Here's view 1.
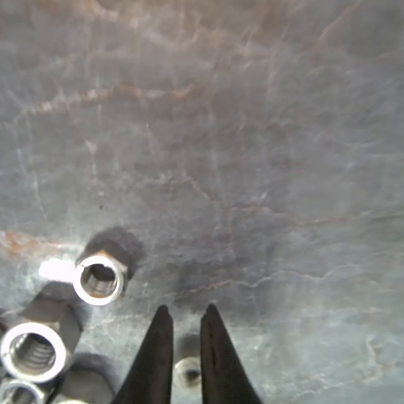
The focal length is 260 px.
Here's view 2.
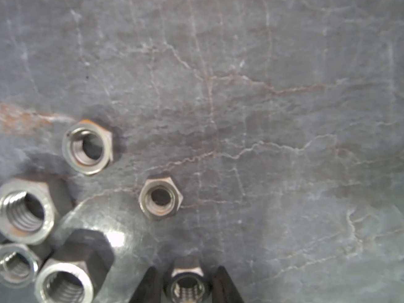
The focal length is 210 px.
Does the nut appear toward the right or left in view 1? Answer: left
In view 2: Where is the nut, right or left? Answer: left
